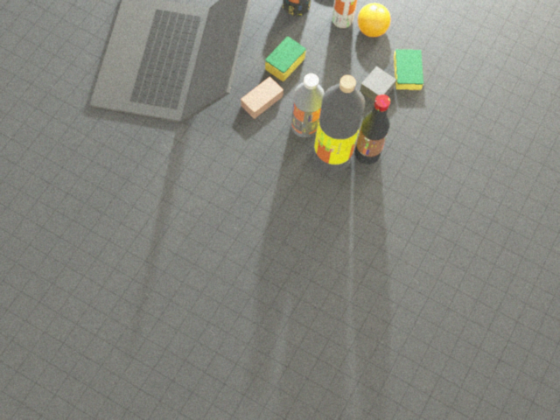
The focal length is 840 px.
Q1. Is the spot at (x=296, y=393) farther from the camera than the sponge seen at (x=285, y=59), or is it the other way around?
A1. sponge seen at (x=285, y=59)

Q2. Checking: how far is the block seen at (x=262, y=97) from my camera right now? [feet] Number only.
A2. 6.3

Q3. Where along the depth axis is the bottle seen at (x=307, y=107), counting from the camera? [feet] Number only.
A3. 5.9

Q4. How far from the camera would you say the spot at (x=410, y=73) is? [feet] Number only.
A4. 6.5

